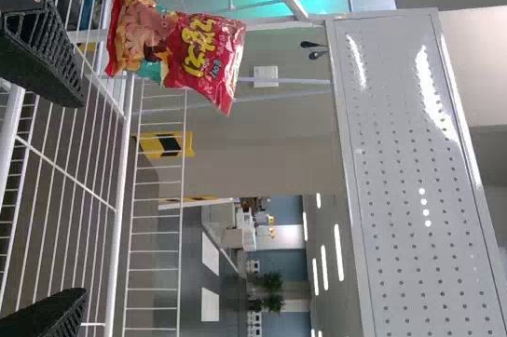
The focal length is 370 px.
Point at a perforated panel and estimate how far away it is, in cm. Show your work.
Location: (431, 207)
Edges: (352, 232), (488, 212)
Size in pixels = √((488 - 352)² + (232 - 212)²) = 137 px
Physical size ≈ 19.1 cm
Depth = focal length × physical size / size in pixels = 370 × 19.1 / 137 = 51.6 cm
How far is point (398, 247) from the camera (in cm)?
50.2
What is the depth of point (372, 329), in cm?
47.1
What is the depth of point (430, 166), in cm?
53.7
